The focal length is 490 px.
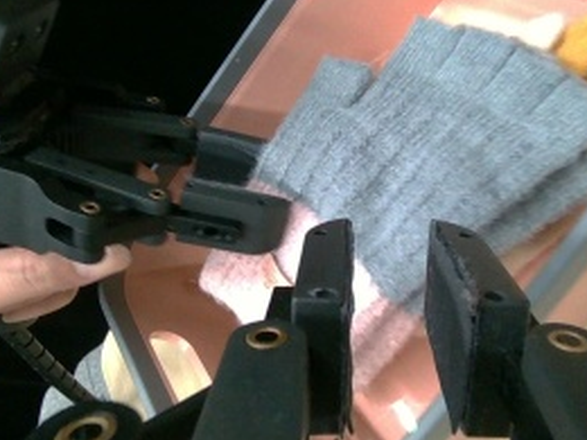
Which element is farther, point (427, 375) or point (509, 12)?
point (509, 12)

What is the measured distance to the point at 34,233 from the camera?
16.2 centimetres

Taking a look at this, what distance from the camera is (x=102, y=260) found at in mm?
166

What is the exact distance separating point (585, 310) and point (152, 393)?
0.576 ft

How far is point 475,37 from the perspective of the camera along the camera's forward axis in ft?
0.64

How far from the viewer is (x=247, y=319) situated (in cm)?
18.8

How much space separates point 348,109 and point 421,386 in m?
0.13

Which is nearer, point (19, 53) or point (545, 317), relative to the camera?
point (545, 317)

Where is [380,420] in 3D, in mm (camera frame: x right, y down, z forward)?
(41, 95, 227)

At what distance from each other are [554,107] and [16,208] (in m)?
0.18

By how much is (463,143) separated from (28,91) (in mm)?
165

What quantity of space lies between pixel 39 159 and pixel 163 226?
45 mm

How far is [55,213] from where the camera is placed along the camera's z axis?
0.508 feet

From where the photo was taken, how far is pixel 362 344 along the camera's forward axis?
16.4 cm

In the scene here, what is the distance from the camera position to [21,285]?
0.18 metres

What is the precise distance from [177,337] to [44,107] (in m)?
0.12

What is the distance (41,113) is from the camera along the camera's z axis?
190mm

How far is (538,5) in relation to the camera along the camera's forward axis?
243 millimetres

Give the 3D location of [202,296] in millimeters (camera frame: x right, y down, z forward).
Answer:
(-52, 44, 290)

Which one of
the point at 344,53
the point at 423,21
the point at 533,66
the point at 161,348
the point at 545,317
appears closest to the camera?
the point at 545,317

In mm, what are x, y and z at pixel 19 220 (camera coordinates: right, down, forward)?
(-86, 0, 162)

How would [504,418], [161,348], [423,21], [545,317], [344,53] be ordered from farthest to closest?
[344,53] > [161,348] > [423,21] > [545,317] > [504,418]

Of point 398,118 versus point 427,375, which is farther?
point 427,375
